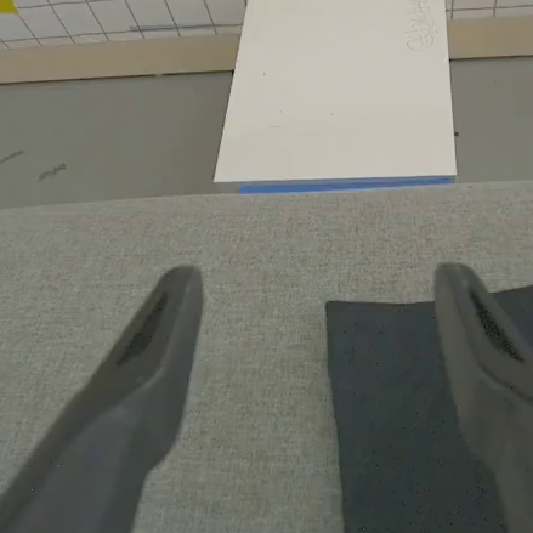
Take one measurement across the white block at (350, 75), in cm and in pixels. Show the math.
Physical size ≈ 22.1 cm
Endpoints: (234, 79), (447, 72)
Size in the image = √((447 − 234)² + (79 − 72)²) = 213 px
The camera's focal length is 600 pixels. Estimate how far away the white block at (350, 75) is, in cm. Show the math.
Depth = focal length × physical size / size in the image = 600 × 22.1 / 213 = 62.3 cm
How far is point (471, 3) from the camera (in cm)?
71.3
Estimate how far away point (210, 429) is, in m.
0.218
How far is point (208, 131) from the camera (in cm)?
79.6
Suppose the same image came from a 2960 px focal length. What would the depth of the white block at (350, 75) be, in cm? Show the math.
Depth = focal length × physical size / size in the image = 2960 × 22.1 / 213 = 307.1 cm
